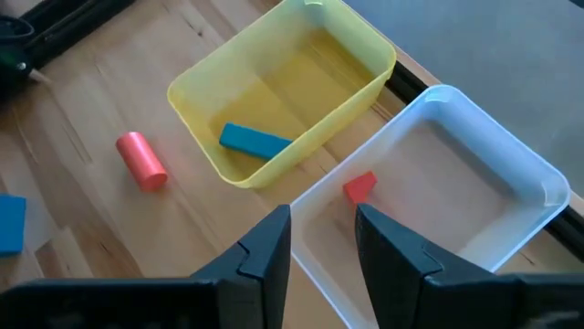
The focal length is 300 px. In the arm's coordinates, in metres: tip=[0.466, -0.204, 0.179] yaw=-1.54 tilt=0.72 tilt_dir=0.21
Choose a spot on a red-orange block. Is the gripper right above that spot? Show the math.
Red-orange block: pixel (358, 188)
Spot straight below the gripper: (338, 250)
Gap right in the picture ≈ 0.021 m
Gap up in the picture ≈ 0.052 m
Picture right, in the arm's axes = (cos(yaw), sin(yaw)) = (cos(-1.54), sin(-1.54)) = (0.031, -1.000)
Picture up, in the arm's axes = (-sin(yaw), cos(yaw)) = (1.000, 0.031)
Move = gap right * picture right + gap up * picture up = 0.021 * (0.031, -1.000) + 0.052 * (1.000, 0.031) = (0.053, -0.019) m
New position = tip + move = (0.466, -0.204) + (0.053, -0.019) = (0.519, -0.223) m
Distance to move = sqrt(0.053^2 + (-0.019)^2) = 0.056 m
Lined up (within 0.02 m)? 0.056 >= 0.02, so no
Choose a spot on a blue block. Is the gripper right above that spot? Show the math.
Blue block: pixel (260, 144)
Spot straight below the gripper: (338, 250)
Gap right in the picture ≈ -0.075 m
Gap up in the picture ≈ 0.105 m
Picture right, in the arm's axes = (cos(yaw), sin(yaw)) = (cos(-1.54), sin(-1.54)) = (0.031, -1.000)
Picture up, in the arm's axes = (-sin(yaw), cos(yaw)) = (1.000, 0.031)
Move = gap right * picture right + gap up * picture up = -0.075 * (0.031, -1.000) + 0.105 * (1.000, 0.031) = (0.103, 0.078) m
New position = tip + move = (0.466, -0.204) + (0.103, 0.078) = (0.569, -0.126) m
Distance to move = sqrt(0.103^2 + 0.078^2) = 0.129 m
Lined up (within 0.02 m)? 0.129 >= 0.02, so no
